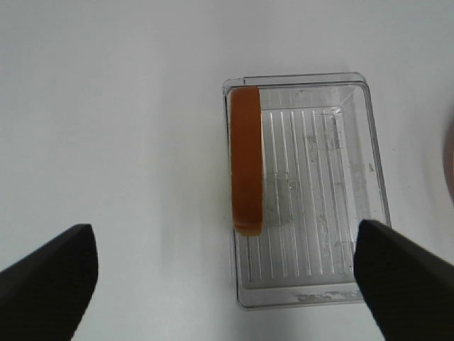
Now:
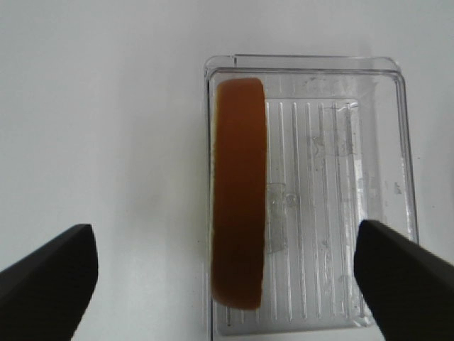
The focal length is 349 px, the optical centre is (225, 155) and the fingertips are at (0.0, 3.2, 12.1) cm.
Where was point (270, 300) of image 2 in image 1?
[282, 262]
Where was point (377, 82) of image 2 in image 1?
[353, 92]
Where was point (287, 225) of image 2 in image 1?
[291, 204]
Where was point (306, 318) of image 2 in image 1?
[311, 275]
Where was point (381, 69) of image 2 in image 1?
[350, 81]
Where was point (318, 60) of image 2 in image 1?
[306, 78]
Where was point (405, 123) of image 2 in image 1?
[372, 119]
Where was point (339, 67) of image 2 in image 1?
[320, 80]
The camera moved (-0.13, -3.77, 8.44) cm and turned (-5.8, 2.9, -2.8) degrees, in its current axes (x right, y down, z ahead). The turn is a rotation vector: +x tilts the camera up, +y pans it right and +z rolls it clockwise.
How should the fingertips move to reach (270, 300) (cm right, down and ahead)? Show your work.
Same point in image 1: (282, 262)
Lens distortion: small
Without the rotation = (282, 262) rotated by (5.8, -2.9, 2.8) degrees = (259, 226)
Disparity in y = 226 - 300 = -74 px
Pixels from centre = 226 - 155 = 71 px
Depth = (focal length * move down - pixels from centre * move ahead) / disparity = (349 * (-3.77) - 71 * 8.44) / (-74) = (-1315.73 - 599.24) / (-74) = -1914.97 / (-74) = 25.9 cm
Right of the camera = (x - centre x) * depth / focal length = (270 - 225) * 25.9 / 349 = 3.3 cm
Down from the camera = (y - centre y) * depth / focal length = (300 - 155) * 25.9 / 349 = 10.8 cm
From the fingertips = (right, down, depth) - fingertips = (3.3, 10.8, 25.9) - (0.0, 3.2, 12.1) = (3.3, 7.6, 13.8) cm
Between the fingers? no
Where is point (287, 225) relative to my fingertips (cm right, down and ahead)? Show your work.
Same point in image 1: (291, 204)
Lens distortion: small
Without the rotation = (291, 204) rotated by (5.8, -2.9, 2.8) degrees = (271, 171)
Disparity in y = 171 - 225 = -54 px
Pixels from centre = 171 - 155 = 16 px
Depth = (focal length * move down - pixels from centre * move ahead) / disparity = (349 * (-3.77) - 16 * 8.44) / (-54) = (-1315.73 - 135.04) / (-54) = -1450.77 / (-54) = 26.9 cm
Right of the camera = (x - centre x) * depth / focal length = (287 - 225) * 26.9 / 349 = 4.8 cm
Down from the camera = (y - centre y) * depth / focal length = (225 - 155) * 26.9 / 349 = 5.4 cm
From the fingertips = (right, down, depth) - fingertips = (4.8, 5.4, 26.9) - (0.0, 3.2, 12.1) = (4.8, 2.2, 14.8) cm
Between the fingers? no
